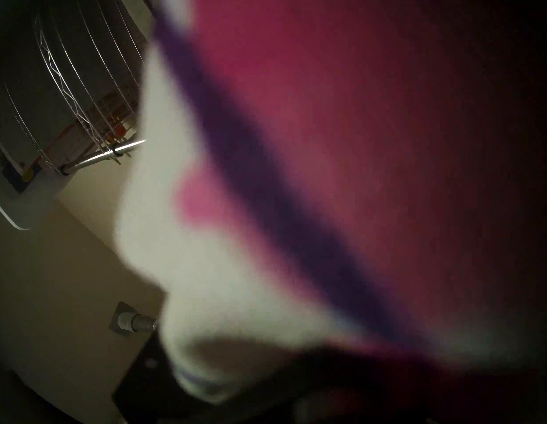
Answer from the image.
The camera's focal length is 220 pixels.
Estimate depth: the spot at pixel 124,324. [feet] Return JSON.
Answer: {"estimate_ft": 5.8}
Depth of the spot at pixel 66,265 from the viewer? [feet] Return JSON.
Answer: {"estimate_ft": 4.8}
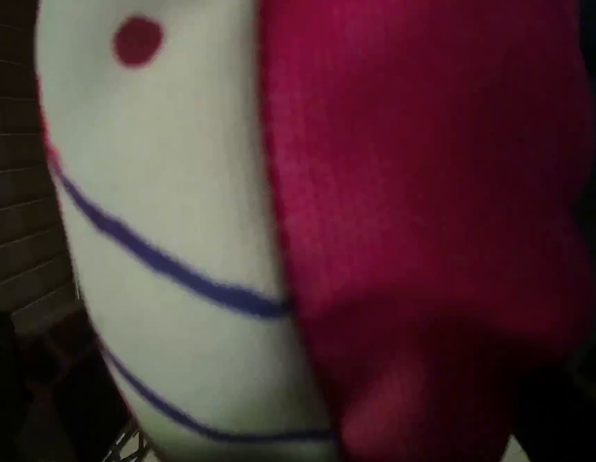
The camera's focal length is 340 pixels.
Estimate depth: the spot at pixel 590,31. [feet] Return JSON.
Answer: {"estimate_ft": 0.3}
Depth of the spot at pixel 153,48 from the viewer? [feet] Return JSON.
Answer: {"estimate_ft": 0.1}
